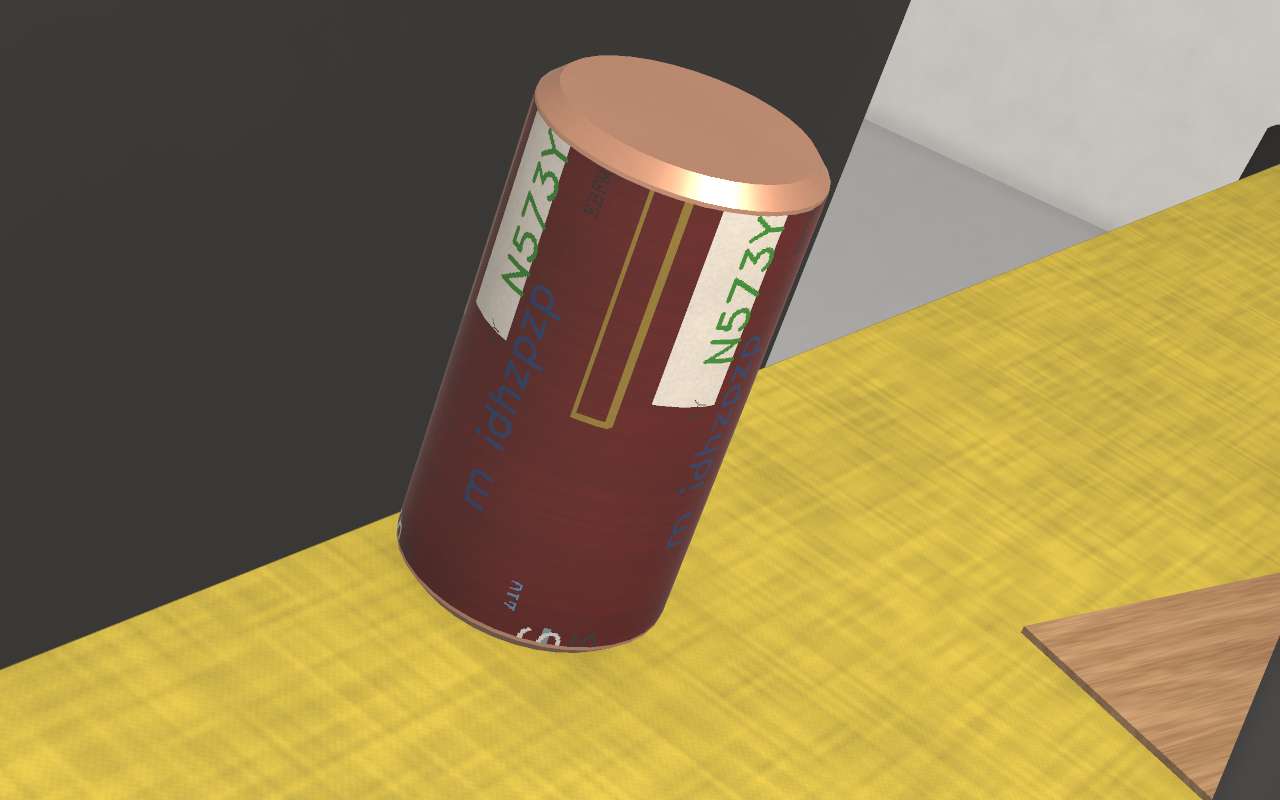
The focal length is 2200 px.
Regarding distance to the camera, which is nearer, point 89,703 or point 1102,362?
point 89,703

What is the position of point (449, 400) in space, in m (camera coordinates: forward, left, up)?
(0.488, 0.042, 0.000)

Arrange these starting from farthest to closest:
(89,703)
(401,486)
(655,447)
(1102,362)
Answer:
(401,486)
(1102,362)
(655,447)
(89,703)

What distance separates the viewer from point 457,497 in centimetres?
48.6

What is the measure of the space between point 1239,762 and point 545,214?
8.03 inches

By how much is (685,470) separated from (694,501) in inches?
0.54

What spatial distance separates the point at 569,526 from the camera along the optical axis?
47.8 centimetres

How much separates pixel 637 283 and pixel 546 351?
2.6cm

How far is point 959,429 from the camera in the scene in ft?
2.177

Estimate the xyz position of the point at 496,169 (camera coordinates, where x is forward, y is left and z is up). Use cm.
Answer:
(91.4, 5.9, 9.6)

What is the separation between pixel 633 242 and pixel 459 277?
1.630ft

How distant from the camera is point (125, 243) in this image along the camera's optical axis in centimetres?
75.3

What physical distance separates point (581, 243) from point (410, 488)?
3.47 inches

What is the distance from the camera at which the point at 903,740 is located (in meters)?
0.514

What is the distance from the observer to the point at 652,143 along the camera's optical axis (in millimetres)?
448

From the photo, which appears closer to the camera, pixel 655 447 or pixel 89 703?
pixel 89 703

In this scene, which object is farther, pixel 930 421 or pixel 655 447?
pixel 930 421

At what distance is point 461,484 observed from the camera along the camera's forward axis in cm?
48.4

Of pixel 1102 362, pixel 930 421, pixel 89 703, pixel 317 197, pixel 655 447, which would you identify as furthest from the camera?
pixel 317 197

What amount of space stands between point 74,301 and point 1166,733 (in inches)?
15.63

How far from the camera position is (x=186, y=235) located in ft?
2.548

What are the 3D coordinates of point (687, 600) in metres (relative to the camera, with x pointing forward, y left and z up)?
(0.536, -0.012, -0.049)

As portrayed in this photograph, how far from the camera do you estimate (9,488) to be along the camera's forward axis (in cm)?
77.4
